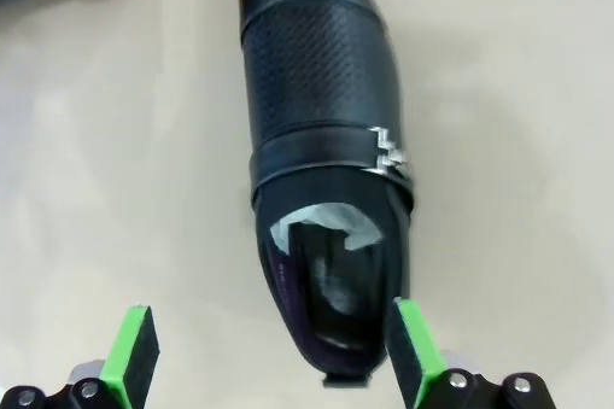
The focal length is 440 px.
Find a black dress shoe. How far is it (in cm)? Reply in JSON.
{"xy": [332, 185], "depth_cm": 19.4}
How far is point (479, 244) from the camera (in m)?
0.274
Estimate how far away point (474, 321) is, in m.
0.286
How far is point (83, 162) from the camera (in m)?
0.325
